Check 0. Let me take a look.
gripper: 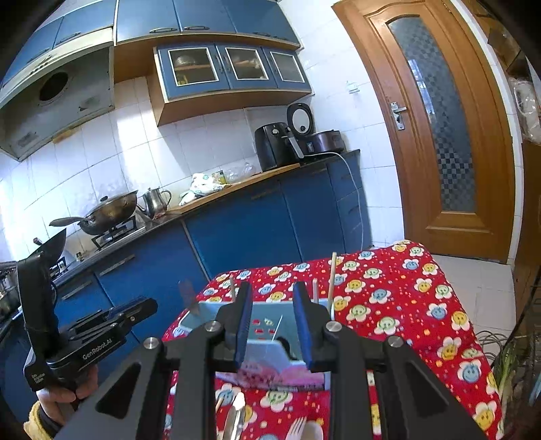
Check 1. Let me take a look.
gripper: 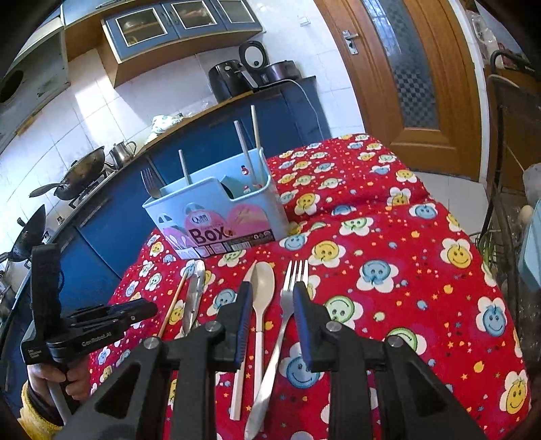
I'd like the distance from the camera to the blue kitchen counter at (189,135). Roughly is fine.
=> 73 cm
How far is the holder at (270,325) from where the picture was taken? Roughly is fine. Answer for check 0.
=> 25 cm
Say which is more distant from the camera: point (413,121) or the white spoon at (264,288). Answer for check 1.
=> point (413,121)
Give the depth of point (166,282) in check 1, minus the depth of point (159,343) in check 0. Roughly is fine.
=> 22 cm
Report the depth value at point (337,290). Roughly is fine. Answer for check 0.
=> 37 cm
